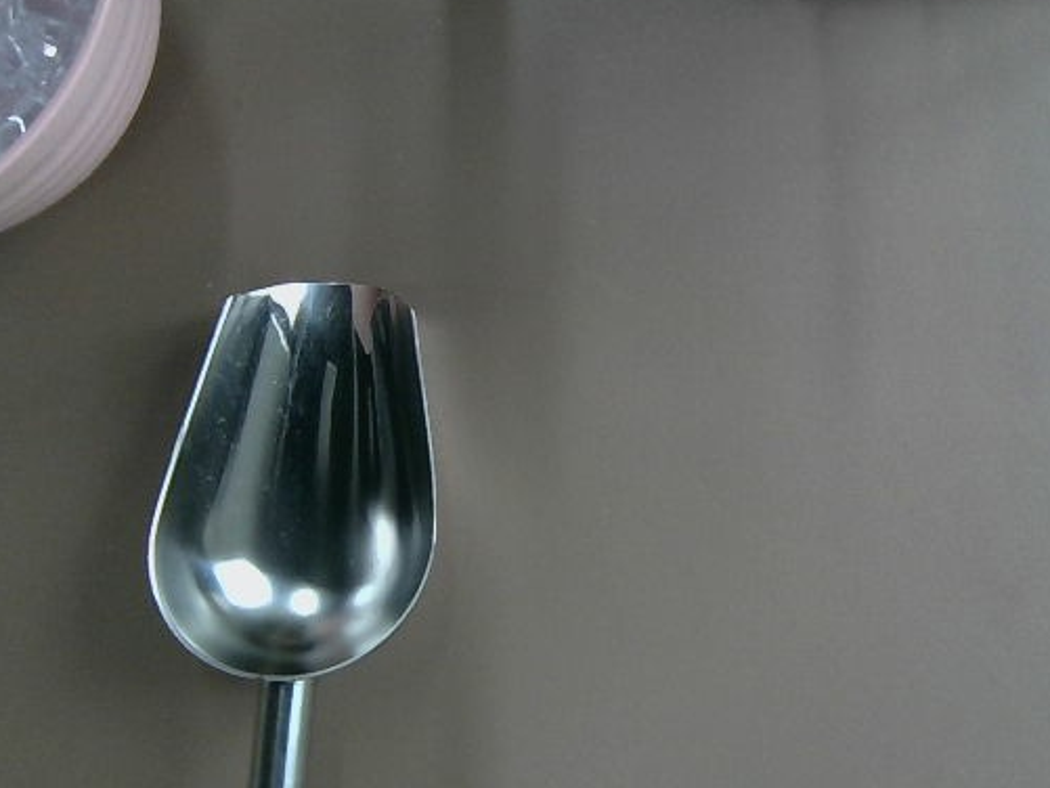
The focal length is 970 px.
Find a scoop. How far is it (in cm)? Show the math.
Pixel: (298, 487)
Edge pixels: (147, 556), (392, 632)
Size in pixels = sqrt((392 - 147)^2 + (632 - 556)^2) = 257 px
Actual size ≈ 8.9 cm
Distance from the camera = focal length * actual size / size in pixels = 970 * 8.9 / 257 = 33.6 cm
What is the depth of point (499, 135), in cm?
38.9
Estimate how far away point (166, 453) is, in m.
0.376
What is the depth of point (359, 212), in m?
0.385
